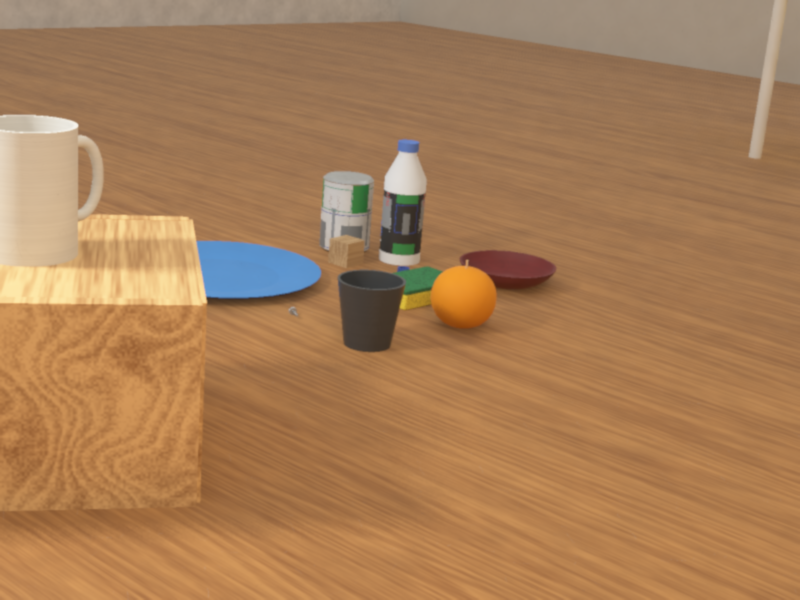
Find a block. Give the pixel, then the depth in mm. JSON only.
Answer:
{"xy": [346, 251], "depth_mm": 1737}

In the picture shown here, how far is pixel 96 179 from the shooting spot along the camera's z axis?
111.2 cm

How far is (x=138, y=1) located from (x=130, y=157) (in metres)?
2.35

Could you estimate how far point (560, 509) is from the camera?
3.548 feet

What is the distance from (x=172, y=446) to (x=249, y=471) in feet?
0.36

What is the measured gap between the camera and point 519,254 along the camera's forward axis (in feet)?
5.86

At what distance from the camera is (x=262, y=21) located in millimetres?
4968

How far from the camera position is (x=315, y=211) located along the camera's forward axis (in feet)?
6.71

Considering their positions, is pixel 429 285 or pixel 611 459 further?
pixel 429 285

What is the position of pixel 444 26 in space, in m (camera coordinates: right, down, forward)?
(0.195, -1.196, 5.417)

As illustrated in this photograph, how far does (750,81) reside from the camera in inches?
172.47

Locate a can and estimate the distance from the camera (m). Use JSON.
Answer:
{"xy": [346, 207], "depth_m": 1.783}

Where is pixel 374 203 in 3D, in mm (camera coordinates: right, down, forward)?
(-44, -166, 2135)

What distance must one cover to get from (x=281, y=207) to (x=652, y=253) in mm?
609

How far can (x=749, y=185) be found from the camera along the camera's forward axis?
2.55 m

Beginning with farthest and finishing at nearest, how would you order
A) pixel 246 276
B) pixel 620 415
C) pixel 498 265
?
1. pixel 498 265
2. pixel 246 276
3. pixel 620 415

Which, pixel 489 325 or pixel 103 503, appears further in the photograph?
pixel 489 325

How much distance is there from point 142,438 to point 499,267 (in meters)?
0.86

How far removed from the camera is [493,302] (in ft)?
4.96
